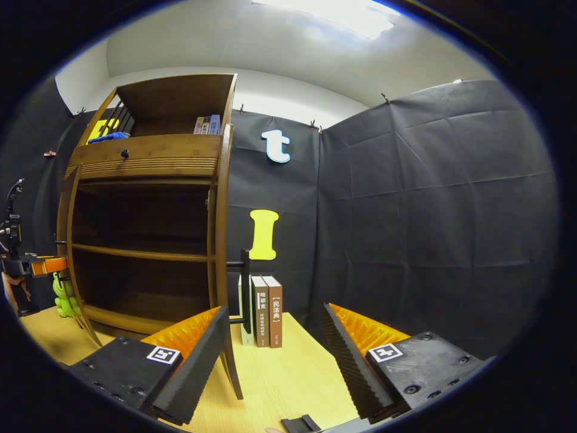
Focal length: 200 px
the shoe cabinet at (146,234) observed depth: 0.671 m
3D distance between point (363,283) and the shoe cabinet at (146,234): 1.065 m
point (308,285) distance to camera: 1.197 m
